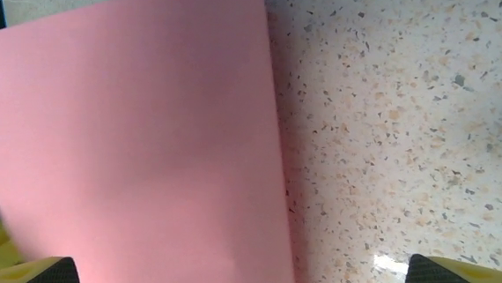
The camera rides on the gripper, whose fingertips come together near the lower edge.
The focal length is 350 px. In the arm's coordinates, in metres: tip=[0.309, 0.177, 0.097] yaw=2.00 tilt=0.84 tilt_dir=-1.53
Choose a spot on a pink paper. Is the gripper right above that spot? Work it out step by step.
Pink paper: at (117, 119)
Where the gripper would land: (384, 197)
Error right in the picture ≈ -0.049 m
Error up in the picture ≈ 0.039 m
Picture right, in the arm's axes = (cos(yaw), sin(yaw)) = (cos(2.00), sin(2.00)) = (-0.416, 0.909)
Picture up, in the arm's axes = (-sin(yaw), cos(yaw)) = (-0.909, -0.416)
Move = error right × picture right + error up × picture up = -0.049 × (-0.416, 0.909) + 0.039 × (-0.909, -0.416) = (-0.015, -0.061) m
Target = tip + move = (0.309, 0.177) + (-0.015, -0.061) = (0.294, 0.116) m
Length of the move = √((-0.015)² + (-0.061)²) = 0.063 m
Lined up (within 0.02 m)? 0.063 ≥ 0.02, so no
